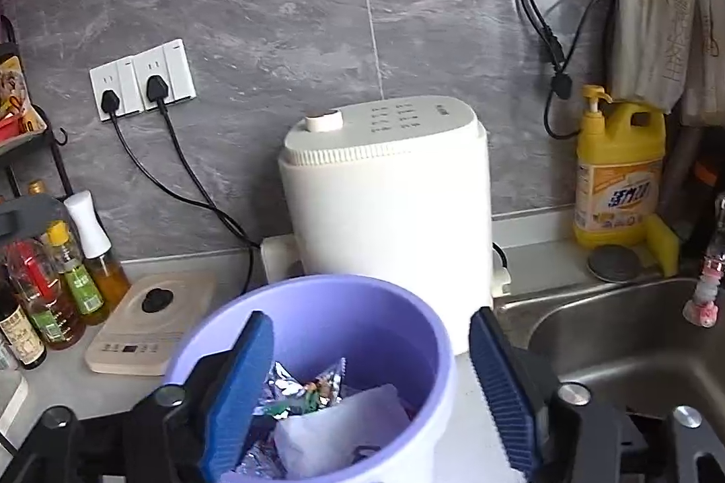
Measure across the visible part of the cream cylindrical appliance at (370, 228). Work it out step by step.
True span: about 18.7 cm
Endpoints: (294, 234), (490, 221)
Apparent span = sqrt((490 - 294)^2 + (234 - 221)^2) = 196 px
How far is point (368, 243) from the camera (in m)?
0.363
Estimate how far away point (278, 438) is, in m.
0.242
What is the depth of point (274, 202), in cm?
60.8
